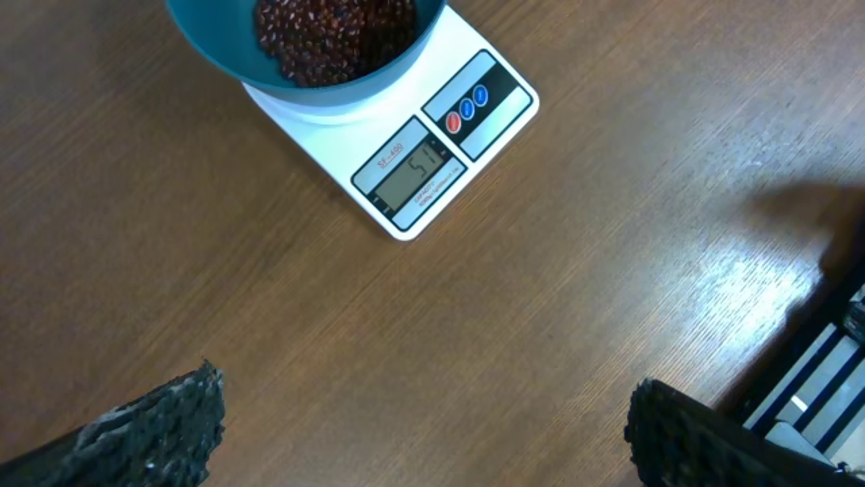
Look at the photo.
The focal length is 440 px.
From the wrist camera, does the blue button @ [479, 94] show up left or right of the gripper?
Right
What's the approach distance from the fingertips to the blue button @ [479, 94]?
270 millimeters
Along the gripper's pointing direction, would the scale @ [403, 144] lie beyond a 600 millimeters advance? Return a boolean.
False
Am I supposed to move up or down in my camera frame to point at the blue button @ [479, 94]?
Up
